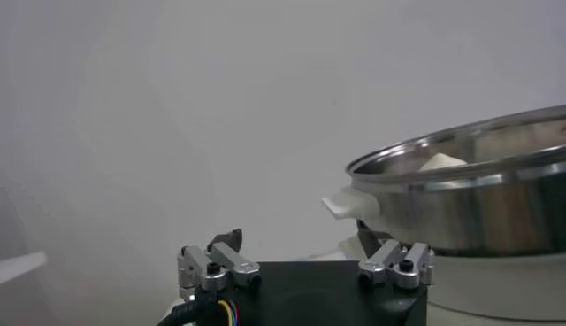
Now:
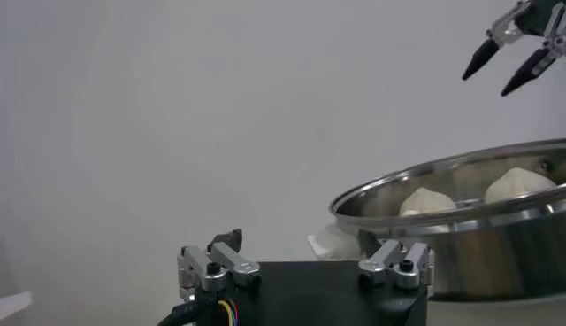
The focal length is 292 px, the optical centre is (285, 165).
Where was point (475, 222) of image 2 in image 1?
[500, 176]
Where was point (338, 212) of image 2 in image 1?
[355, 172]
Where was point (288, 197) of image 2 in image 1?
[302, 165]
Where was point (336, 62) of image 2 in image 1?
[354, 26]
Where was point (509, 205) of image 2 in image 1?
[539, 157]
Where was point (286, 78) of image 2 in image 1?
[302, 43]
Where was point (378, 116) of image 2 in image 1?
[397, 84]
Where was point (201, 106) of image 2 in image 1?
[215, 73]
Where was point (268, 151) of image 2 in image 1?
[283, 120]
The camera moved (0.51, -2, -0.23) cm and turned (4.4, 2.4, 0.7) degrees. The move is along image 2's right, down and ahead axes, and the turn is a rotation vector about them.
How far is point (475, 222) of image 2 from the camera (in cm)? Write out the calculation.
In image 1: (500, 176)
Lens distortion: small
Corrected for the turn = (500, 176) rotated by (-4.4, -2.4, -0.7) degrees = (483, 195)
Parallax in y = 195 - 222 = -27 px
Pixels from centre = 195 - 165 = 30 px
Depth = (focal length * move down - pixels from centre * move ahead) / parallax = (292 * (-2) - 30 * (-0.23)) / (-27) = (-584 - (-6.9)) / (-27) = -577.1 / (-27) = 21.4 cm
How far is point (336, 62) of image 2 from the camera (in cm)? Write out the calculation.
In image 1: (354, 26)
Lens distortion: small
Corrected for the turn = (354, 26) rotated by (-4.4, -2.4, -0.7) degrees = (338, 53)
Parallax in y = 53 - 62 = -9 px, too small to triangulate
Estimated depth: about 65.2 cm
